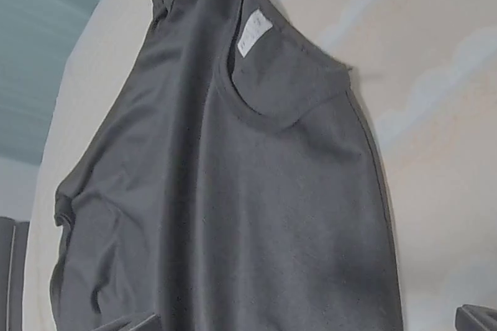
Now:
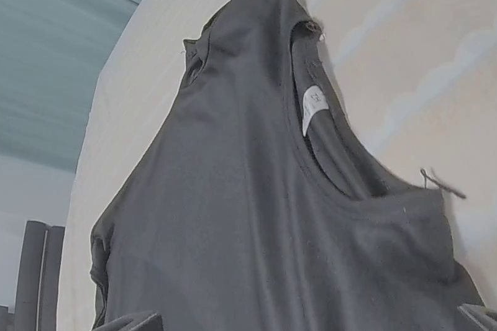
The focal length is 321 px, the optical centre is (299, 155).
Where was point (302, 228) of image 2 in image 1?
[260, 128]
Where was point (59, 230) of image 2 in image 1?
[26, 224]
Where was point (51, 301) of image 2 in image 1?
[21, 299]
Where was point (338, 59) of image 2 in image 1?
out of view
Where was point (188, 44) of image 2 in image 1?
out of view
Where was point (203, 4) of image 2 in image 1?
out of view
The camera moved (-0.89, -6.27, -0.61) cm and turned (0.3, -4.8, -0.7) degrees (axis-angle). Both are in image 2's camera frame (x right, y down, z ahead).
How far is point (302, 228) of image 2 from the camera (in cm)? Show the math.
In image 1: (260, 128)
Lens distortion: small
Without the rotation = (260, 128) rotated by (-0.3, 4.8, 0.7) degrees = (287, 130)
Disparity in y = 130 - 228 = -98 px
Pixels from centre = 130 - 155 = -25 px
Depth = (focal length × move down - pixels from centre × move ahead) / disparity = (321 × (-6.27) - (-25) × (-0.61)) / (-98) = (-2012.67 - 15.25) / (-98) = -2027.92 / (-98) = 20.7 cm
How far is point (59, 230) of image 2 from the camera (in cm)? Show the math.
In image 1: (26, 224)
Lens distortion: too large to triangulate
Estimated depth ≈ 201.7 cm
